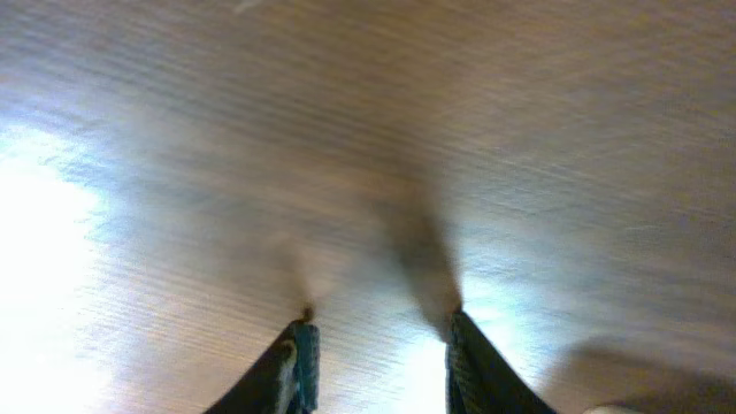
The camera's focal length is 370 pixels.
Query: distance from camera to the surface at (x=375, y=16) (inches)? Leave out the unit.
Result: 2.7
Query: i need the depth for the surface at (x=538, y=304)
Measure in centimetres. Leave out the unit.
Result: 9.5
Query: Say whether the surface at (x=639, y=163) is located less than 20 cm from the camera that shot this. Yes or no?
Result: yes
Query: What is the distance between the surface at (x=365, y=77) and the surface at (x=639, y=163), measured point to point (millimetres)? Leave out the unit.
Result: 62
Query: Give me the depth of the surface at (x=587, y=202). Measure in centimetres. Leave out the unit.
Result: 8.4
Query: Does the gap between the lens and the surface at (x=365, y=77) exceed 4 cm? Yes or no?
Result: yes
